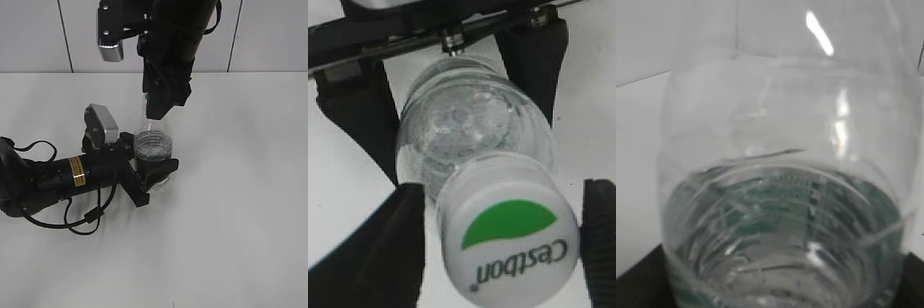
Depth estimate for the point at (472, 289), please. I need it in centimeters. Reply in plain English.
The point at (472, 289) sits about 10.8 cm away.

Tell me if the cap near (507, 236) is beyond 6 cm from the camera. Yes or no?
yes

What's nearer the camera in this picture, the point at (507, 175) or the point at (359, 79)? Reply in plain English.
The point at (507, 175), it seems.

